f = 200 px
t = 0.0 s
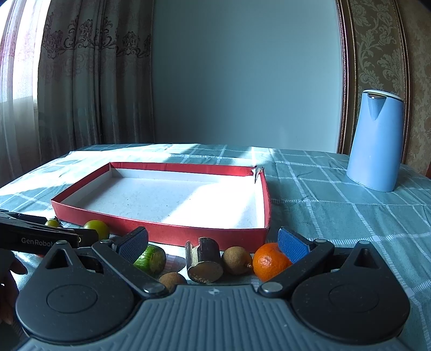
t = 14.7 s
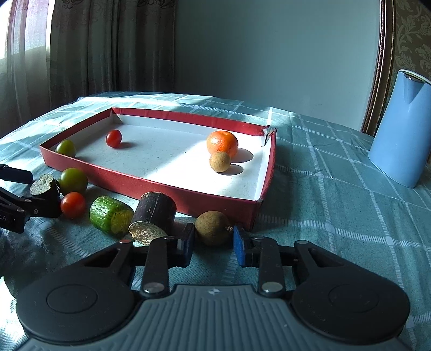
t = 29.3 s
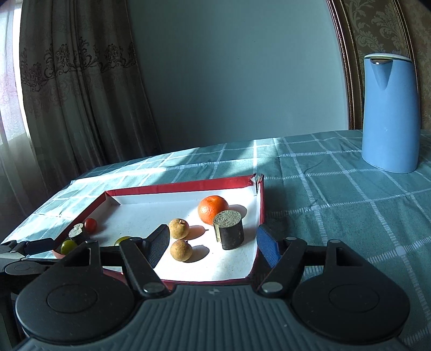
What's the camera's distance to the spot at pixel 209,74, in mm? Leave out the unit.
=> 1048
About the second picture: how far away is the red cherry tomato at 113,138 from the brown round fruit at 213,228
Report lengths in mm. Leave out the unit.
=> 227
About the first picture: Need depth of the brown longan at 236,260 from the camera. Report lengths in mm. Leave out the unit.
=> 178
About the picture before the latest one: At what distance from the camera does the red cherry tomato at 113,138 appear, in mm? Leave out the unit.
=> 276
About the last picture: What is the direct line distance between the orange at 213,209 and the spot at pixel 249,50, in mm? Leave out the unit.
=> 977
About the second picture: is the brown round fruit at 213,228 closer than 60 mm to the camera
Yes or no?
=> No.
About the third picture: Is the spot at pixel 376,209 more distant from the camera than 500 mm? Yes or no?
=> No.
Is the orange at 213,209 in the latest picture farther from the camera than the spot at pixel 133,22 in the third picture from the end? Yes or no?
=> No.
